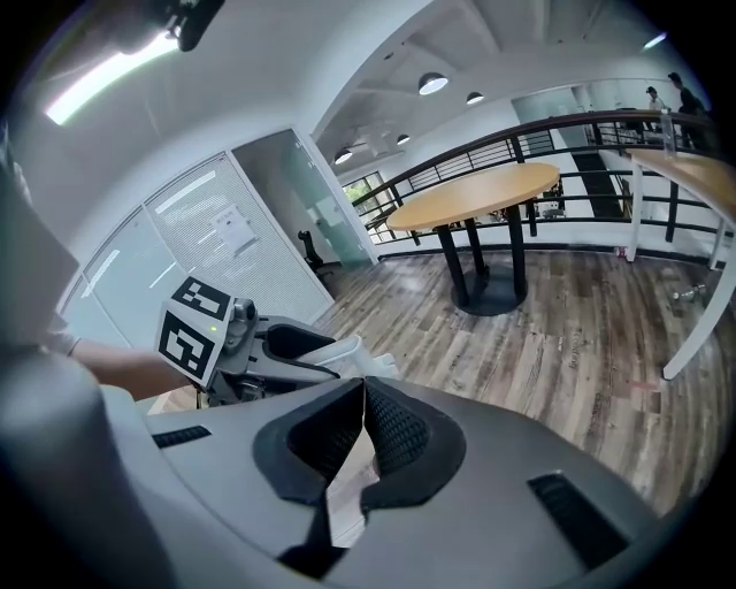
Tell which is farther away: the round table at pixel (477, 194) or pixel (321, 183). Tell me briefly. Probably pixel (321, 183).
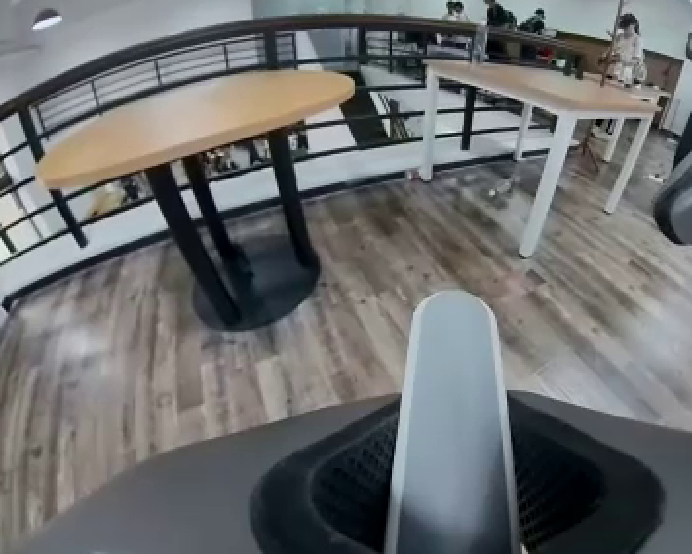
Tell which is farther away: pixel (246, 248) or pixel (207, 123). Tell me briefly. Probably pixel (246, 248).
